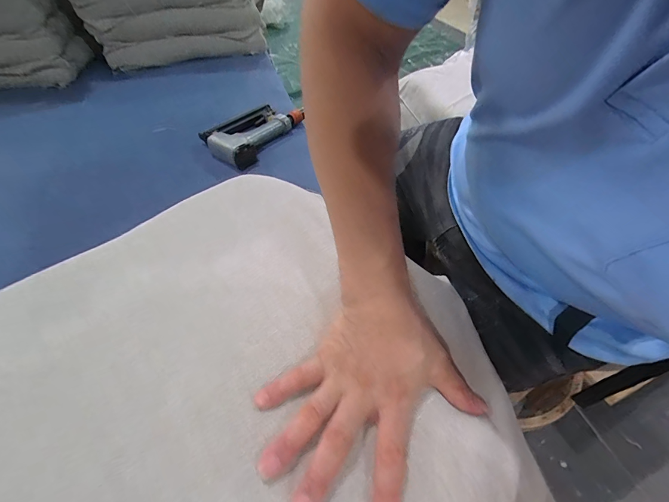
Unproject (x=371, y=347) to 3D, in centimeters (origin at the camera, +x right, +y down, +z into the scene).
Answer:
(3.2, 8.4, 29.5)

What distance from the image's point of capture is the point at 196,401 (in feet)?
0.938

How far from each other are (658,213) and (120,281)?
1.449 ft

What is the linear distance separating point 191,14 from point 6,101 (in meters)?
0.503

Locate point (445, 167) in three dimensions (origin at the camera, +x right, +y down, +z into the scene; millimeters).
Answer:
(154, -115, 470)

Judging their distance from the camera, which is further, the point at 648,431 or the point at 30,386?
the point at 648,431

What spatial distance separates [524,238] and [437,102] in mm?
993

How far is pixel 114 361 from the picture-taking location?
12.09 inches

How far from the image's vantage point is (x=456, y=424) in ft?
0.960

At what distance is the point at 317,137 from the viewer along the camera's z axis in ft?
0.922

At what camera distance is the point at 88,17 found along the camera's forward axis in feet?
2.827

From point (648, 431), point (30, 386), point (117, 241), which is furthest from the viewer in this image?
point (648, 431)

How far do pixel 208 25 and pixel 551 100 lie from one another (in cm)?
107.3

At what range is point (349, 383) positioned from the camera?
287 mm

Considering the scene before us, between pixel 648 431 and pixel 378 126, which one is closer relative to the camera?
pixel 378 126

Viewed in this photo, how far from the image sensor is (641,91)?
0.155 metres

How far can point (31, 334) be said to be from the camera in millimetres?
318

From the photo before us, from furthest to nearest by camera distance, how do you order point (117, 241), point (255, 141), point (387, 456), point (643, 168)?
point (255, 141) > point (117, 241) > point (387, 456) > point (643, 168)

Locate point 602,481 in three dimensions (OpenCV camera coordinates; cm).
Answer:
(73.7, 63.4, 93.2)

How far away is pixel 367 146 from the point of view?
10.81 inches

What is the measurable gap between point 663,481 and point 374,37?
1381mm

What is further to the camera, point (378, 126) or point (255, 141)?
point (255, 141)

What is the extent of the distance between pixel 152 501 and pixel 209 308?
16.1 cm
